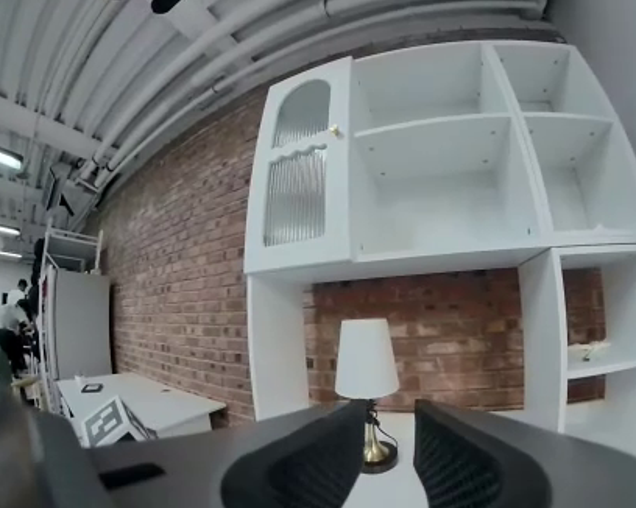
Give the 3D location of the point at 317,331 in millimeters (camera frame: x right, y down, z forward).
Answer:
(-10, 286, 865)

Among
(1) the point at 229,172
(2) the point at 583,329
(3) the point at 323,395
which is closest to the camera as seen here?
(2) the point at 583,329

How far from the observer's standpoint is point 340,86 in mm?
630

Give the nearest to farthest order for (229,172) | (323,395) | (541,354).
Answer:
(541,354), (323,395), (229,172)

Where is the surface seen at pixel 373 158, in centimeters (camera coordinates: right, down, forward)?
(14.8, -28.0, 65.3)

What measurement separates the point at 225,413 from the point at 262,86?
6.224 feet

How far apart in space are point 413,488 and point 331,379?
48.7 cm

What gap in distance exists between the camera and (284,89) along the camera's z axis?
751 millimetres

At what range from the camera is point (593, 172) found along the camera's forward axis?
36.7 cm

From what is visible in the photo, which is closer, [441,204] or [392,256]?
[392,256]

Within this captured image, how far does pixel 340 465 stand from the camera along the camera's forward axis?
8.0cm

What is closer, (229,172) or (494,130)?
(494,130)

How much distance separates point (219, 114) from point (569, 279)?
7.108 ft

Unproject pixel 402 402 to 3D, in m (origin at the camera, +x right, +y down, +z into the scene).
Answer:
(0.259, 0.495, 0.653)

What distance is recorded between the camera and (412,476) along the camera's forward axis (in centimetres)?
37.7

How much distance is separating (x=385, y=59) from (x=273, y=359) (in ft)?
3.180

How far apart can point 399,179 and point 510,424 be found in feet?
2.595

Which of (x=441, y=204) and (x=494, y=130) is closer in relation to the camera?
(x=494, y=130)

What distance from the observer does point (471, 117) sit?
1.464 feet

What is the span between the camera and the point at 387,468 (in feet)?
1.381

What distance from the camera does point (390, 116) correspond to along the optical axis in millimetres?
817

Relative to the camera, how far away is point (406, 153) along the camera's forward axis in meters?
0.612

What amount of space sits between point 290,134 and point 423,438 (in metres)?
0.743
